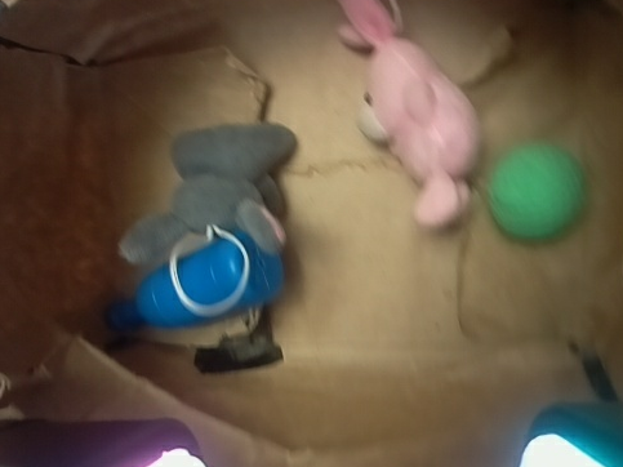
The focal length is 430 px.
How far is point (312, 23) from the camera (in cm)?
18.5
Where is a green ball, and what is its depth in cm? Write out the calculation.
Location: (537, 190)
Endpoints: (537, 145), (537, 240)
Apparent size = 240 - 145 = 95 px
Physical size ≈ 3.9 cm
Distance = focal length · physical size / apparent size = 430 · 3.9 / 95 = 17.7 cm
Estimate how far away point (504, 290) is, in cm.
20.1
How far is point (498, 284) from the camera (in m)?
0.201
